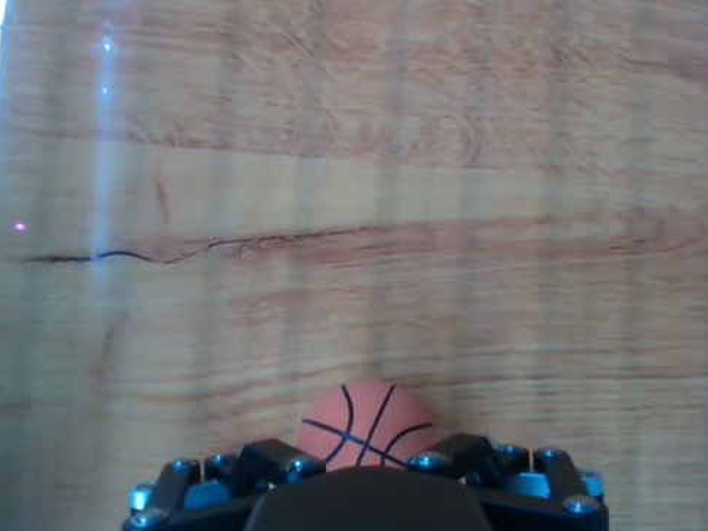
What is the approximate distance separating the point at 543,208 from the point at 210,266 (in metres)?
0.162

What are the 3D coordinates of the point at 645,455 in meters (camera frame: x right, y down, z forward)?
(0.137, 0.089, 0.311)

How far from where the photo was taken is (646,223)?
0.320 metres

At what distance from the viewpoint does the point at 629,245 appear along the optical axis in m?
0.319

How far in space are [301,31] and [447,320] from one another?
0.158m

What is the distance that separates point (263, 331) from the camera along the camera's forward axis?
31.4 centimetres

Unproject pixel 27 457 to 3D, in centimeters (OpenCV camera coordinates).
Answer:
(-14.7, 8.7, 30.8)

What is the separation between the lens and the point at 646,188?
0.322 m

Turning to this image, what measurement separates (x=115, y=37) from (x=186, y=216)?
0.094 m

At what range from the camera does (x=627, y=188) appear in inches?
12.67

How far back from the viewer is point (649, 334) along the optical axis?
316 millimetres

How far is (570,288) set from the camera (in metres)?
0.317

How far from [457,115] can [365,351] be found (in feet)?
0.404

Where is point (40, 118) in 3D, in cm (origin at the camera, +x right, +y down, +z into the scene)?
(-14.8, -6.9, 32.1)

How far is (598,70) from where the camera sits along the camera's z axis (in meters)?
0.327

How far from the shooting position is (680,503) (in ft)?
1.013

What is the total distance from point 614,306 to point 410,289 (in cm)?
9.8
